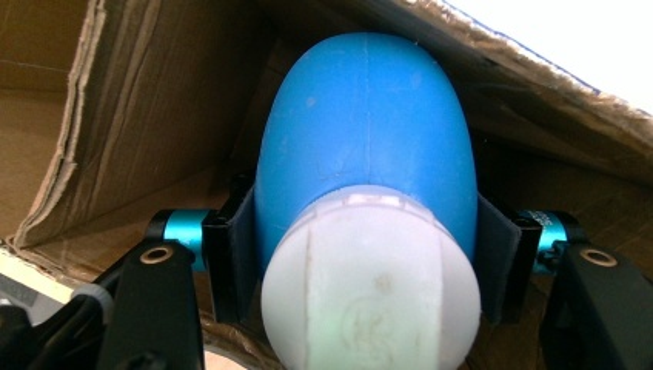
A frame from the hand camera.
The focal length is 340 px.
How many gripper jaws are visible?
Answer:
Two.
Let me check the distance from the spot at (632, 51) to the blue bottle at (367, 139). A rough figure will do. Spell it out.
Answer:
twenty-five centimetres
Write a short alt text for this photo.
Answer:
A gripper holds a blue bottle with a whitish cap over an open cardboard box.
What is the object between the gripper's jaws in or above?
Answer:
It is in or just above an open cardboard box.
